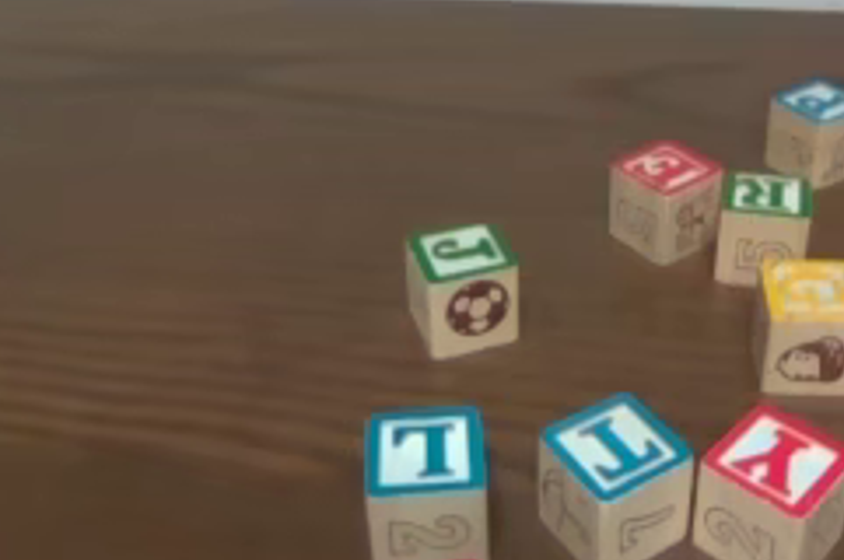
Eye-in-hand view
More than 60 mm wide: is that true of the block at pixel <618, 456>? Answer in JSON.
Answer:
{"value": false}
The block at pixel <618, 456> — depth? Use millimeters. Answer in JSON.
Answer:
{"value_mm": 290}
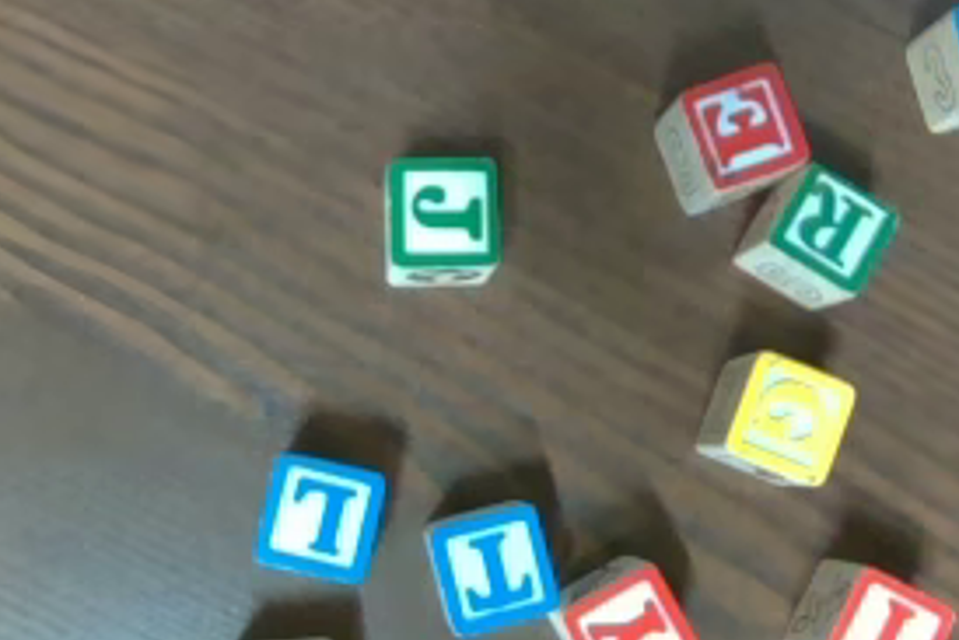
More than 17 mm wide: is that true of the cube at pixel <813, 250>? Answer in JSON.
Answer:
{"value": true}
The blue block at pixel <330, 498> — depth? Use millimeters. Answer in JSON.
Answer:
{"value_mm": 306}
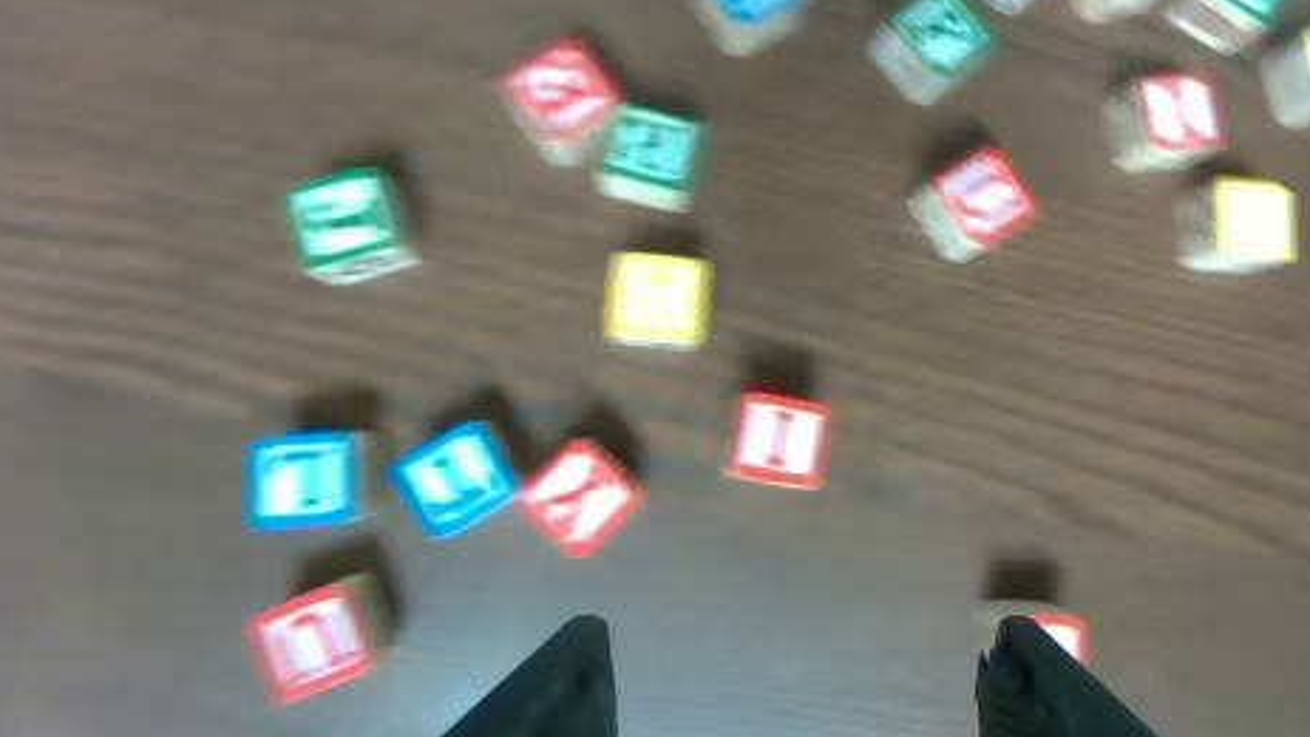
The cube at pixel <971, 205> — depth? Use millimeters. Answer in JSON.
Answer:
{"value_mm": 348}
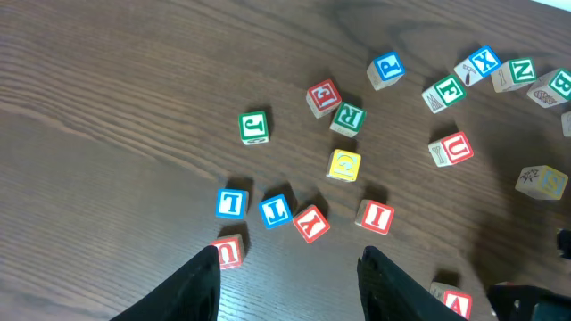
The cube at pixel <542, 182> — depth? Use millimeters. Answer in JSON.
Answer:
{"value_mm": 320}
